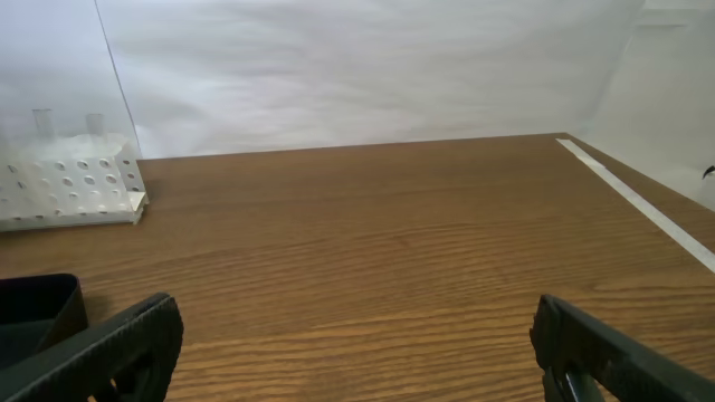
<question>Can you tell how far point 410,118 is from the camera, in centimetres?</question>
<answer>63.9</answer>
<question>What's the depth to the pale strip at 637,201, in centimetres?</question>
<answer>50.4</answer>
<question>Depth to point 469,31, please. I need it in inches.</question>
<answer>22.7</answer>
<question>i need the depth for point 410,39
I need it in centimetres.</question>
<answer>56.7</answer>
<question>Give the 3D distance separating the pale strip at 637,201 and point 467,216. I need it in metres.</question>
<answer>0.254</answer>
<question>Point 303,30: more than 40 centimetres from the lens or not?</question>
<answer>Yes</answer>
